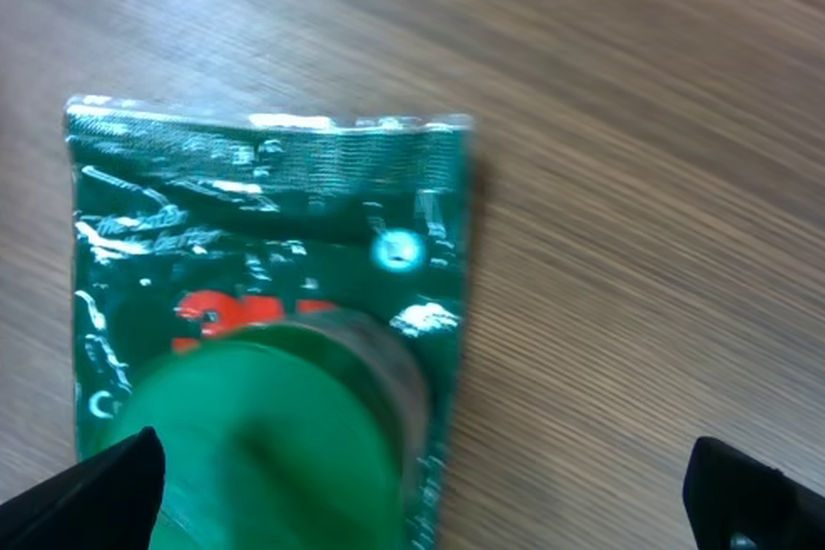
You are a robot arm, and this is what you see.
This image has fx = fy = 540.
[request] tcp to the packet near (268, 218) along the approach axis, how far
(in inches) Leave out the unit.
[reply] 4.2
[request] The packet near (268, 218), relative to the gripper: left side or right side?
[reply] left
